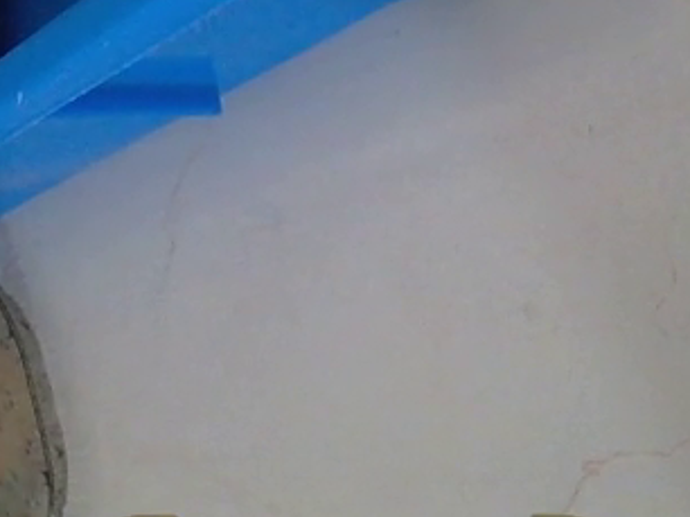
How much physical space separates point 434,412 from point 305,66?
10.9 cm

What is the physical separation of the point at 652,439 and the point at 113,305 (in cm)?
20.8

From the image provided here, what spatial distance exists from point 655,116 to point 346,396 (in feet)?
0.410

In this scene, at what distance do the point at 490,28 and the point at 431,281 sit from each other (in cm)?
7.0

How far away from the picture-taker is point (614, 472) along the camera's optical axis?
22.3 centimetres

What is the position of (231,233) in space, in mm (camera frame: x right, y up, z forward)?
(-38, 8, 296)

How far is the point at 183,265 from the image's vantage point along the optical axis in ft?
1.025

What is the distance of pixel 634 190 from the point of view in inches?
8.26

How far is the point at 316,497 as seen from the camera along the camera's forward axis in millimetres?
288

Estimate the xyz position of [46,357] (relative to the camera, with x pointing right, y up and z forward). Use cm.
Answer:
(-12.6, -4.2, 37.4)

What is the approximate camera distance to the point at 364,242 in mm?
262

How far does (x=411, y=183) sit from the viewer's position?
0.249 metres

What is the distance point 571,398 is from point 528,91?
0.259ft

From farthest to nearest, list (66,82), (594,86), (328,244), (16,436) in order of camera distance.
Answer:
(16,436) → (328,244) → (594,86) → (66,82)

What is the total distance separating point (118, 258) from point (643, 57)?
0.683ft

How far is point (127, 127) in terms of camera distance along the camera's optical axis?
29.4 cm

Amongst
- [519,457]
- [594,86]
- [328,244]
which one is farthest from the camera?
[328,244]

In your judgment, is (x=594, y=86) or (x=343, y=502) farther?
(x=343, y=502)

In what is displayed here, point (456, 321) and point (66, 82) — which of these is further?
point (456, 321)

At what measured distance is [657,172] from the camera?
206 mm

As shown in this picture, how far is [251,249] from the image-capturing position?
291mm

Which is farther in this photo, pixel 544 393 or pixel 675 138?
pixel 544 393

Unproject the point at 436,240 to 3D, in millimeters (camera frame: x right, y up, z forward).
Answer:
(25, 5, 246)
